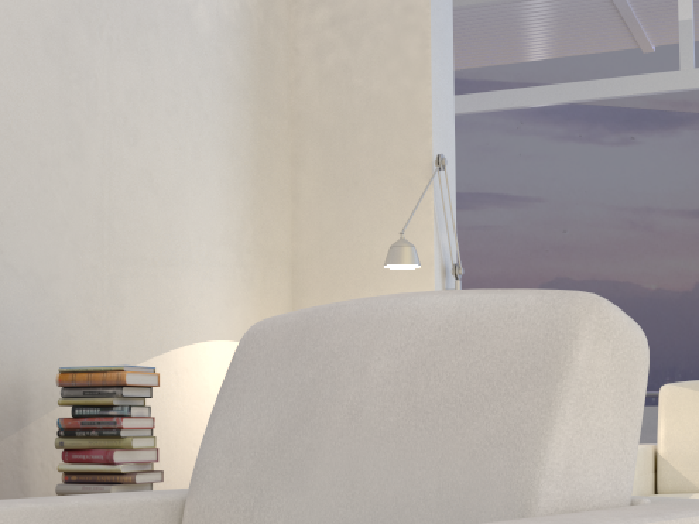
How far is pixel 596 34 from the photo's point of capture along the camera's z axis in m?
9.30

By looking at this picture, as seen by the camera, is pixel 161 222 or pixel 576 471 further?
pixel 161 222

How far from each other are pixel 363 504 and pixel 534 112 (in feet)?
39.0

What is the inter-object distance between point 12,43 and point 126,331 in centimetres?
112

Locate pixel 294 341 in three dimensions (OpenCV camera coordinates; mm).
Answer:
(-80, 115, 1807)

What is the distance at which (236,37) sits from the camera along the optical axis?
5.56m

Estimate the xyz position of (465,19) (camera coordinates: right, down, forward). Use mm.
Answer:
(812, -1700, 8912)

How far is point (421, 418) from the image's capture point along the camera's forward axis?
5.13 ft

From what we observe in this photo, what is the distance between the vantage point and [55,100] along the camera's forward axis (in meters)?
4.25

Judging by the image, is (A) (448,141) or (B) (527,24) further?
(B) (527,24)

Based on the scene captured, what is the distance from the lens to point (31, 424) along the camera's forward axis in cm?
400

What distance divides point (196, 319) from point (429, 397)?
356 cm

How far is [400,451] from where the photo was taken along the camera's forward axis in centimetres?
156

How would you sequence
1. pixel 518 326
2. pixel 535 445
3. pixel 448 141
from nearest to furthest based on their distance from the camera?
1. pixel 535 445
2. pixel 518 326
3. pixel 448 141

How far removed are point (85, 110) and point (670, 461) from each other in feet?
9.02

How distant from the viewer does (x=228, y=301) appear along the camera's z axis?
5.32m

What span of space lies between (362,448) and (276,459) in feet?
0.51

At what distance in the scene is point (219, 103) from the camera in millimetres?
5368

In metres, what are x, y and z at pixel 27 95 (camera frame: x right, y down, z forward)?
(-1.05, -0.54, 4.10)

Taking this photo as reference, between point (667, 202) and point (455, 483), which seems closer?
point (455, 483)

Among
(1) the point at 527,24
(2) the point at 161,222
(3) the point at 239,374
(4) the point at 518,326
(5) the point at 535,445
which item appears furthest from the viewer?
(1) the point at 527,24

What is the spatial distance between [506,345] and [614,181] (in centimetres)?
1213

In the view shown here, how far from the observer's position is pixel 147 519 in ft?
5.83
